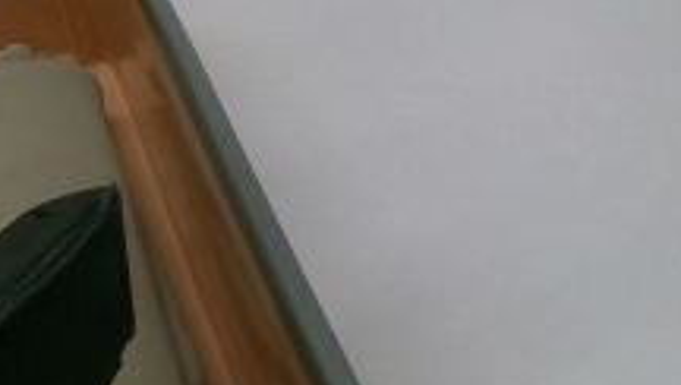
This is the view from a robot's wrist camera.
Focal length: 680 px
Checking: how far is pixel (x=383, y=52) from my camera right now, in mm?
285 mm from the camera.

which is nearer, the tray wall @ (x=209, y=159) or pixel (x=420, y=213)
It's the tray wall @ (x=209, y=159).

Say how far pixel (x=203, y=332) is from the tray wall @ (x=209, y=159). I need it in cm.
8 cm or so.

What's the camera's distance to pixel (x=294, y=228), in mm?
I'd say 227 mm.

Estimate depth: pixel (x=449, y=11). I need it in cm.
That's 30 cm.

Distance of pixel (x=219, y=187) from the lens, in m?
I'd estimate 0.13 m.

